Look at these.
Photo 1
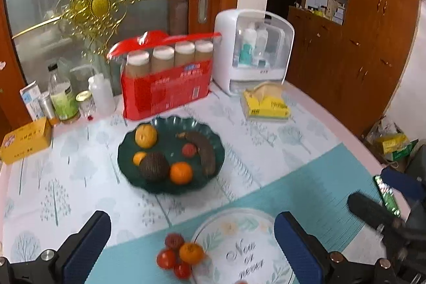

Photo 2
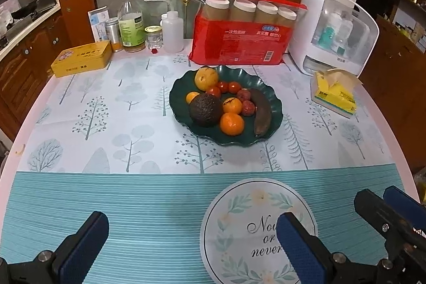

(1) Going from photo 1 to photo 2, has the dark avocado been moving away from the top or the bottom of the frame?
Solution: The bottom
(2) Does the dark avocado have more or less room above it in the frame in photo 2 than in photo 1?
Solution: Less
